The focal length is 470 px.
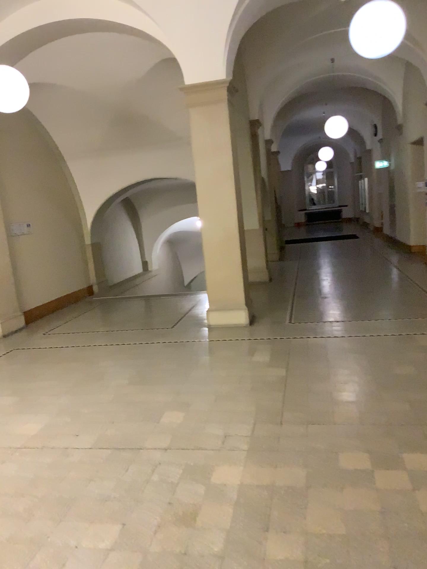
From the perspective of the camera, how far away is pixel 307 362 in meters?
4.80

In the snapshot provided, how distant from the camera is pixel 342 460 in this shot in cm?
303

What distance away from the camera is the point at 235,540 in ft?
7.90

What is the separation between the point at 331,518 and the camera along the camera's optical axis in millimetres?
2502

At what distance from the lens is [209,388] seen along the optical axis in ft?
14.5

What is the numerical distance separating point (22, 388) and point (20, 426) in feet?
3.09

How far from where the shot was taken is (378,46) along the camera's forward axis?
432 centimetres

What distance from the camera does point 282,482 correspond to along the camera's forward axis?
2.85 metres

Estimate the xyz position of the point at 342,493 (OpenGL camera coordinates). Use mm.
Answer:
(743, -1230, -2693)

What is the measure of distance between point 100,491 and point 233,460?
875mm

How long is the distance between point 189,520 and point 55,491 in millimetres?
951

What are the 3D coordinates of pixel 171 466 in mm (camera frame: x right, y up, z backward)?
(-275, -1256, -3139)

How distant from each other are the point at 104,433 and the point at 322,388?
1.88 meters

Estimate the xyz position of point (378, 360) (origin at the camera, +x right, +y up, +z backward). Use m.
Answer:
(1.64, -0.81, -4.68)

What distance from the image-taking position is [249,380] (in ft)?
14.9

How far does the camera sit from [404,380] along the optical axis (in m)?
4.18
